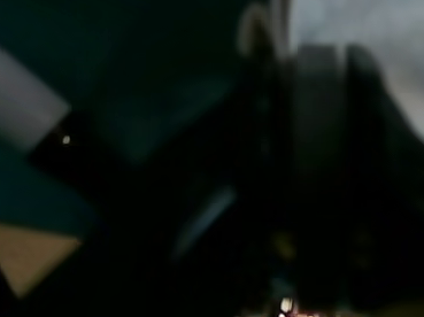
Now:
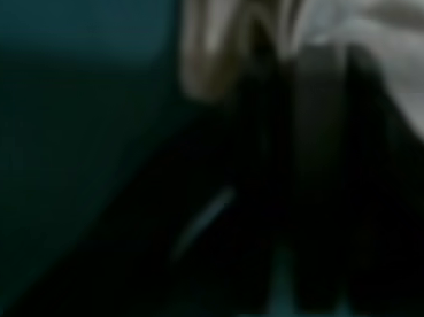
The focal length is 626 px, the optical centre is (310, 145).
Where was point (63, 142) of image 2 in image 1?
out of view
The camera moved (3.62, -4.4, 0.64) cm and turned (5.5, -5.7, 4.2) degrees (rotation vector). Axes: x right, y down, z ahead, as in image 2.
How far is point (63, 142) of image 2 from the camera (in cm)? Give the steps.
Match in image 1: out of view, so can't triangulate
Estimated depth ≈ 15.1 cm
